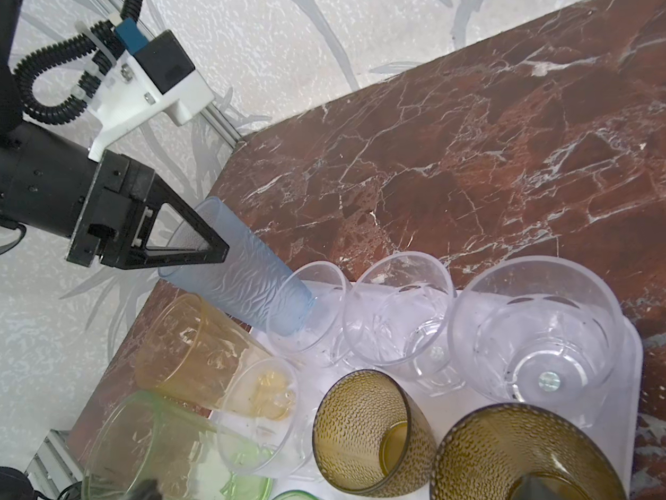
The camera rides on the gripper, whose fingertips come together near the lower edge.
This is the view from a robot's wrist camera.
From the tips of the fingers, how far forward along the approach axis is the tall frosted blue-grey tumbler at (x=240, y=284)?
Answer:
23.1 centimeters
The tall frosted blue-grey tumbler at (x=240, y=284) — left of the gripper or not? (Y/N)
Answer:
Y
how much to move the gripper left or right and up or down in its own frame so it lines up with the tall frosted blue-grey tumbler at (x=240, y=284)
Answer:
8.1 centimeters to the left and 5.2 centimeters down
